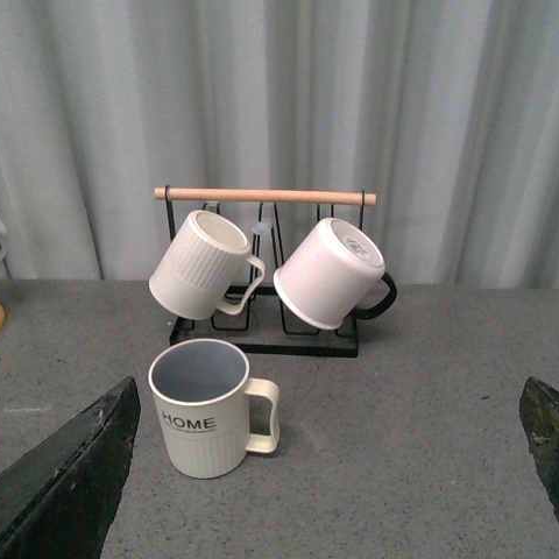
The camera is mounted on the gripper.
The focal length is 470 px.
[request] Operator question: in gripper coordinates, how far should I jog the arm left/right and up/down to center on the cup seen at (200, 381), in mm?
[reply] 87 mm left; 232 mm down
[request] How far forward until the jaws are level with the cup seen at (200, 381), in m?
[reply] 0.261 m
